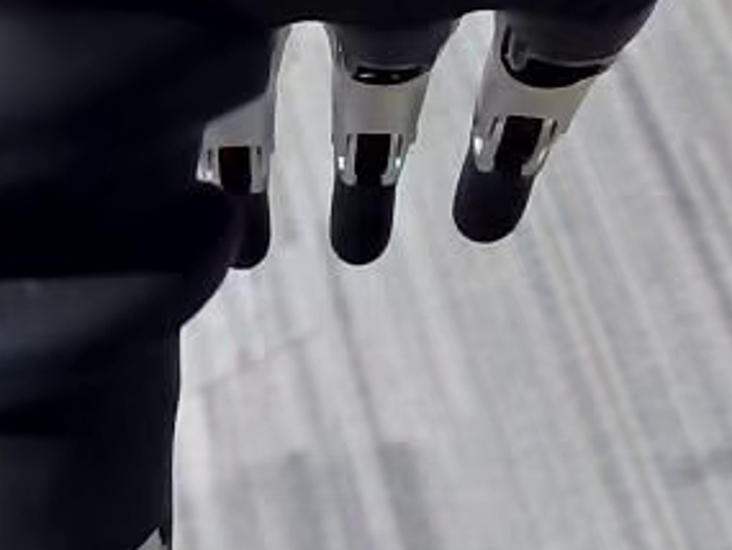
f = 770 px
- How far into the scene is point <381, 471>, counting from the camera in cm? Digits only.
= 66.1
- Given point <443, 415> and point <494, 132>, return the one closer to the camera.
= point <494, 132>
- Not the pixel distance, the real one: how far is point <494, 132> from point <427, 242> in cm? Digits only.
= 55.7
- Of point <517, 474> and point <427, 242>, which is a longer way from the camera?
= point <427, 242>
